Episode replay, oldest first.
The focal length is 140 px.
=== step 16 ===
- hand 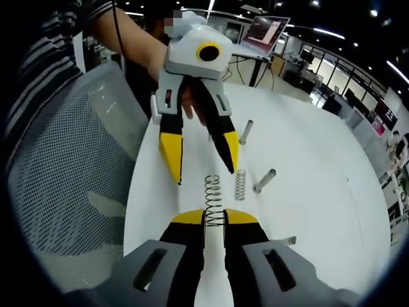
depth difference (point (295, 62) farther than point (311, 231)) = 116 inches.
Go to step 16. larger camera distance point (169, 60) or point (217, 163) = Point (217, 163).
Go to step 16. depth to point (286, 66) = 129 inches.
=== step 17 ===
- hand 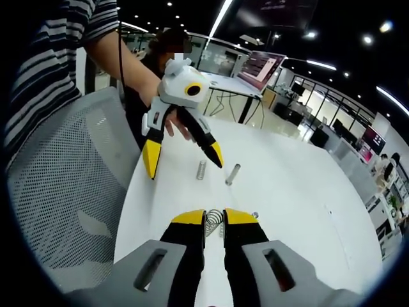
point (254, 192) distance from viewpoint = 12 inches.
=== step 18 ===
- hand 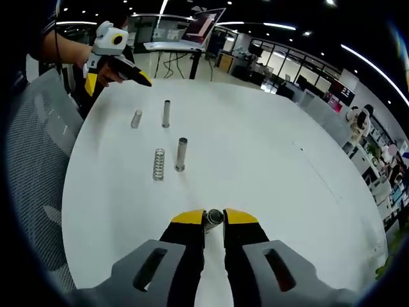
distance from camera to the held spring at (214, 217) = 5 inches.
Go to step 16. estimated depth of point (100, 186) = 6 inches.
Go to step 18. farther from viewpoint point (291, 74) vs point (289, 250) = Point (291, 74).
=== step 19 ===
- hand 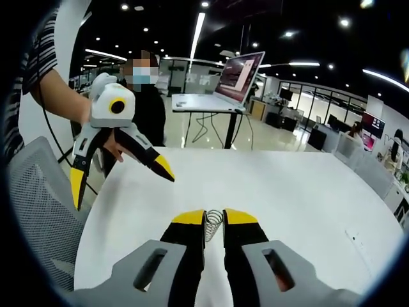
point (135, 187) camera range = 11 inches.
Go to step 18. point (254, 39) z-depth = 168 inches.
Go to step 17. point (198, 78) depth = 7 inches.
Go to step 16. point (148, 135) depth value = 10 inches.
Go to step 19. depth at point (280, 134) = 143 inches.
